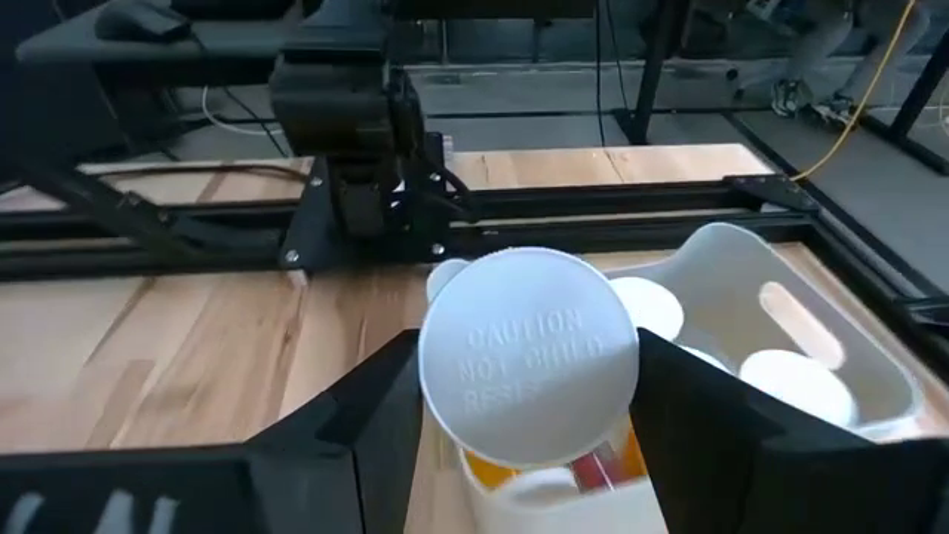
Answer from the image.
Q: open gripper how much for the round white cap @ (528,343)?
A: 0.042 m
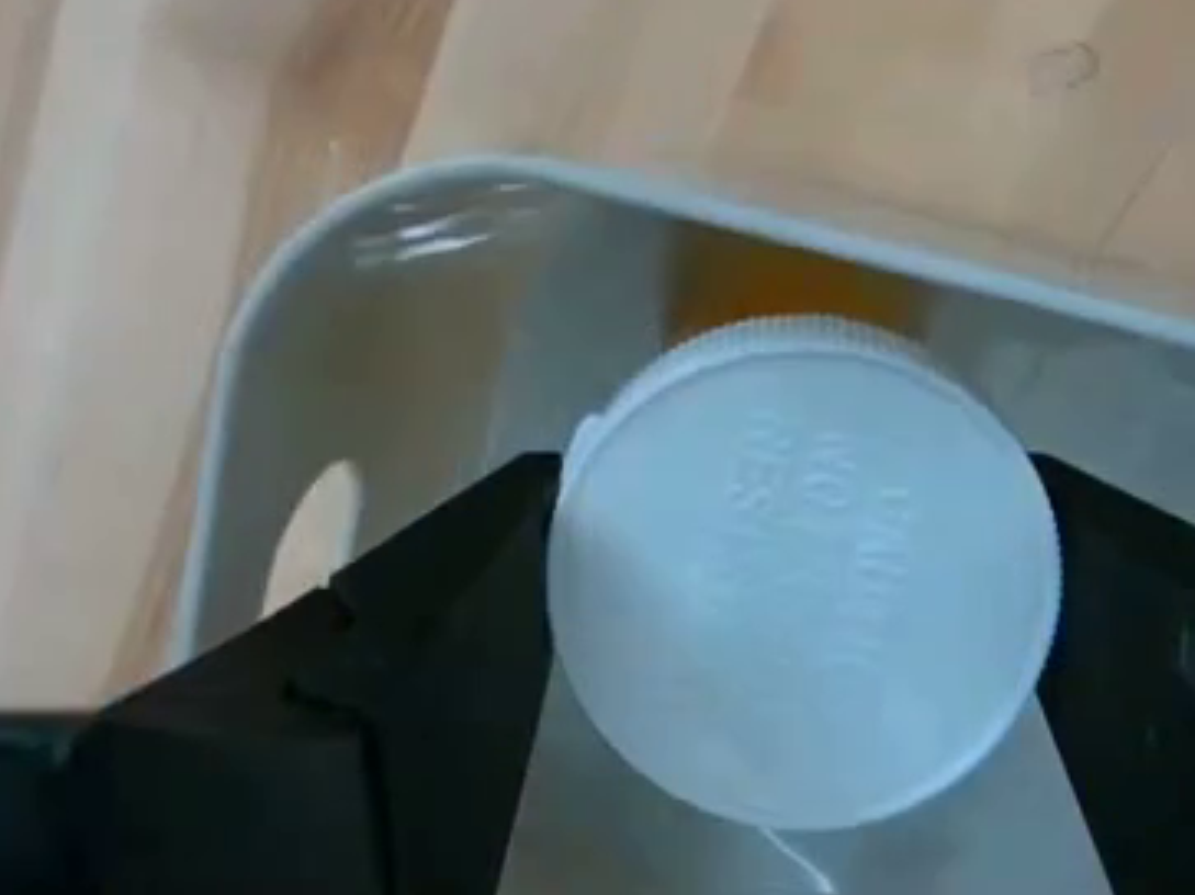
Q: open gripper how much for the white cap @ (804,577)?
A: 0.043 m
